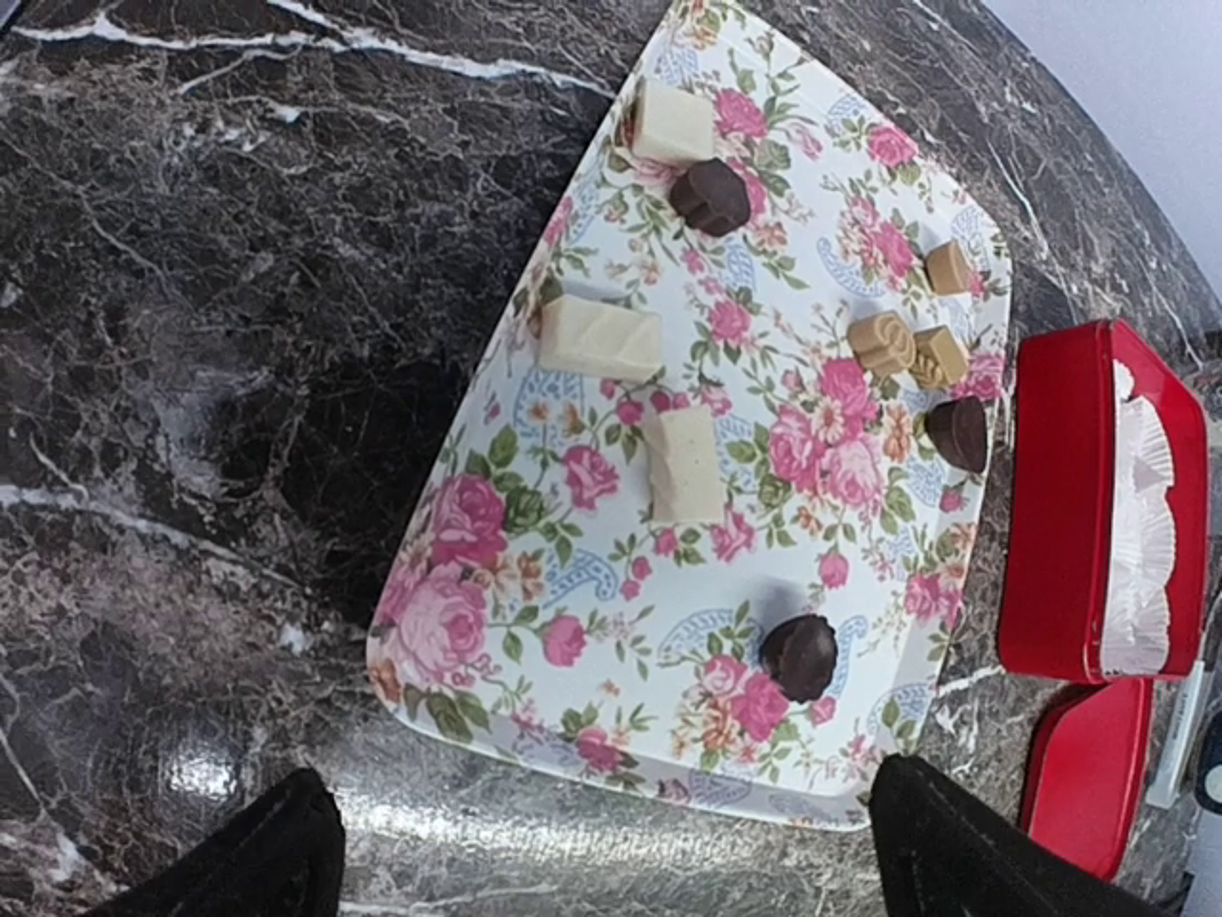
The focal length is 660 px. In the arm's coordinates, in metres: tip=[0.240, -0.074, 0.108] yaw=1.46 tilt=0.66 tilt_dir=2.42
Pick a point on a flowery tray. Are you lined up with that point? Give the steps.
Flowery tray: pixel (562, 635)
Going straight down, the gripper lands at: (473, 682)
Error right in the image ≈ 0.027 m
Error up in the image ≈ 0.013 m
Image right, in the arm's axes = (cos(yaw), sin(yaw)) = (cos(1.46), sin(1.46)) = (0.111, 0.994)
Image up, in the arm's axes = (-sin(yaw), cos(yaw)) = (-0.994, 0.111)
Move = error right × image right + error up × image up = 0.027 × (0.111, 0.994) + 0.013 × (-0.994, 0.111) = (-0.010, 0.028) m
New position = tip + move = (0.240, -0.074) + (-0.010, 0.028) = (0.230, -0.046) m
Distance to move = √((-0.010)² + 0.028²) = 0.030 m
Lined up (within 0.02 m)? 0.030 ≥ 0.02, so no
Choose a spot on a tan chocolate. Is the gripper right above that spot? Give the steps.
Tan chocolate: pixel (881, 339)
Going straight down, the gripper lands at: (473, 682)
Error right in the image ≈ 0.150 m
Error up in the image ≈ 0.112 m
Image right, in the arm's axes = (cos(yaw), sin(yaw)) = (cos(1.46), sin(1.46)) = (0.111, 0.994)
Image up, in the arm's axes = (-sin(yaw), cos(yaw)) = (-0.994, 0.111)
Move = error right × image right + error up × image up = 0.150 × (0.111, 0.994) + 0.112 × (-0.994, 0.111) = (-0.095, 0.162) m
New position = tip + move = (0.240, -0.074) + (-0.095, 0.162) = (0.145, 0.088) m
Distance to move = √((-0.095)² + 0.162²) = 0.188 m
Lined up (within 0.02 m)? 0.188 ≥ 0.02, so no
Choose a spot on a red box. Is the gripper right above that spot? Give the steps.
Red box: pixel (1066, 390)
Going straight down, the gripper lands at: (473, 682)
Error right in the image ≈ 0.278 m
Error up in the image ≈ 0.102 m
Image right, in the arm's axes = (cos(yaw), sin(yaw)) = (cos(1.46), sin(1.46)) = (0.111, 0.994)
Image up, in the arm's axes = (-sin(yaw), cos(yaw)) = (-0.994, 0.111)
Move = error right × image right + error up × image up = 0.278 × (0.111, 0.994) + 0.102 × (-0.994, 0.111) = (-0.071, 0.288) m
New position = tip + move = (0.240, -0.074) + (-0.071, 0.288) = (0.169, 0.214) m
Distance to move = √((-0.071)² + 0.288²) = 0.297 m
Lined up (within 0.02 m)? 0.297 ≥ 0.02, so no
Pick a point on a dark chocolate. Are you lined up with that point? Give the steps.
Dark chocolate: pixel (711, 199)
Going straight down, the gripper lands at: (473, 682)
Error right in the image ≈ 0.075 m
Error up in the image ≈ 0.152 m
Image right, in the arm's axes = (cos(yaw), sin(yaw)) = (cos(1.46), sin(1.46)) = (0.111, 0.994)
Image up, in the arm's axes = (-sin(yaw), cos(yaw)) = (-0.994, 0.111)
Move = error right × image right + error up × image up = 0.075 × (0.111, 0.994) + 0.152 × (-0.994, 0.111) = (-0.143, 0.091) m
New position = tip + move = (0.240, -0.074) + (-0.143, 0.091) = (0.097, 0.017) m
Distance to move = √((-0.143)² + 0.091²) = 0.169 m
Lined up (within 0.02 m)? 0.169 ≥ 0.02, so no
